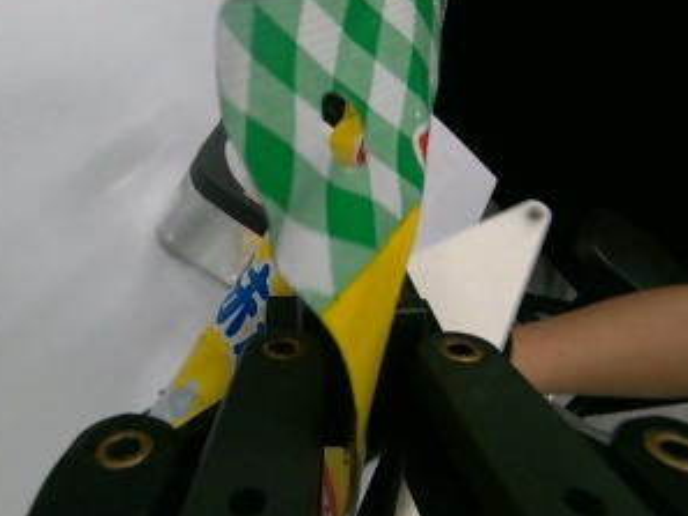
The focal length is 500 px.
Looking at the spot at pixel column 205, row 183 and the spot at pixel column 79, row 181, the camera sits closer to the spot at pixel column 205, row 183.
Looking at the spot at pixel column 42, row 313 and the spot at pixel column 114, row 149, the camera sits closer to the spot at pixel column 42, row 313.
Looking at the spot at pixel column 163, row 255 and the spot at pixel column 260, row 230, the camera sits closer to the spot at pixel column 260, row 230.
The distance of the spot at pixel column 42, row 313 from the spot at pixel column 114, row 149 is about twelve centimetres.
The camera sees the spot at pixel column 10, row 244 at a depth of twenty-five centimetres.
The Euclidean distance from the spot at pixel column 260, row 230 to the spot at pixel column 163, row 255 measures eight centimetres.
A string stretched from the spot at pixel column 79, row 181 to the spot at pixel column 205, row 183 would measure ten centimetres.
